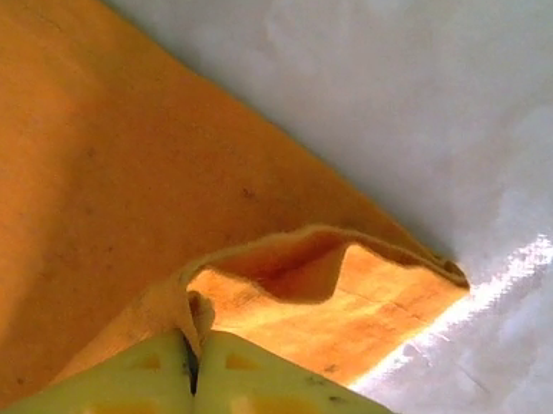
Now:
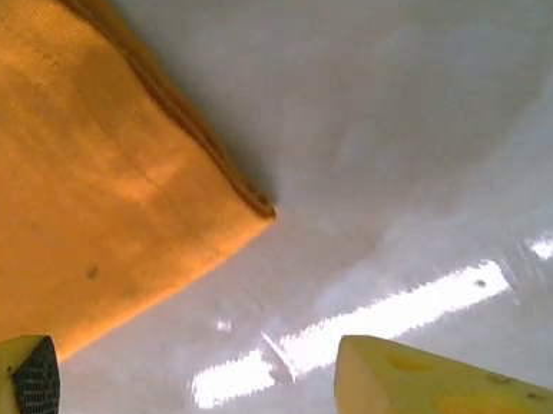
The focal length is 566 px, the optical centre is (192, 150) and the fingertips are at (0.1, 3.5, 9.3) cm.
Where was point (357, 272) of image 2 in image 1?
[530, 302]
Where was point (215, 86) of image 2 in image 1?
[392, 182]
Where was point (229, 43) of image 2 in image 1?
[399, 147]
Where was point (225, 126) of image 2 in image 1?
[401, 208]
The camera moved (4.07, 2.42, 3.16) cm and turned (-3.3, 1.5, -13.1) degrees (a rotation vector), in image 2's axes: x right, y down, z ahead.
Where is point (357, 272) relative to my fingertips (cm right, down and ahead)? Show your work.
Same point in image 1: (530, 302)
Lens distortion: small
Without the rotation = (530, 302) rotated by (3.3, -1.5, 13.1) degrees = (467, 334)
Parallax in x = 467 - 357 = 110 px
Pixels from centre = 467 - 192 = 275 px
Depth = (focal length * move right - pixels from centre * move ahead) / parallax = (566 * 4.07 - 275 * 3.16) / 110 = (2303.62 - 869) / 110 = 1434.62 / 110 = 13.0 cm
Right of the camera = (x - centre x) * depth / focal length = (357 - 192) * 13.0 / 566 = 3.8 cm
Down from the camera = (y - centre y) * depth / focal length = (272 - 150) * 13.0 / 566 = 2.8 cm
From the fingertips = (right, down, depth) - fingertips = (3.8, 2.8, 13.0) - (0.1, 3.5, 9.3) = (3.7, -0.7, 3.7) cm
Between the fingers? no
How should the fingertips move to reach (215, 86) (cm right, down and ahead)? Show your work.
Same point in image 1: (392, 182)
Lens distortion: small
Without the rotation = (392, 182) rotated by (3.3, -1.5, 13.1) degrees = (366, 192)
Parallax in x = 366 - 215 = 151 px
Pixels from centre = 366 - 192 = 174 px
Depth = (focal length * move right - pixels from centre * move ahead) / parallax = (566 * 4.07 - 174 * 3.16) / 151 = (2303.62 - 549.84) / 151 = 1753.78 / 151 = 11.6 cm
Right of the camera = (x - centre x) * depth / focal length = (215 - 192) * 11.6 / 566 = 0.5 cm
Down from the camera = (y - centre y) * depth / focal length = (86 - 150) * 11.6 / 566 = -1.3 cm
From the fingertips = (right, down, depth) - fingertips = (0.5, -1.3, 11.6) - (0.1, 3.5, 9.3) = (0.4, -4.8, 2.3) cm
Between the fingers? no
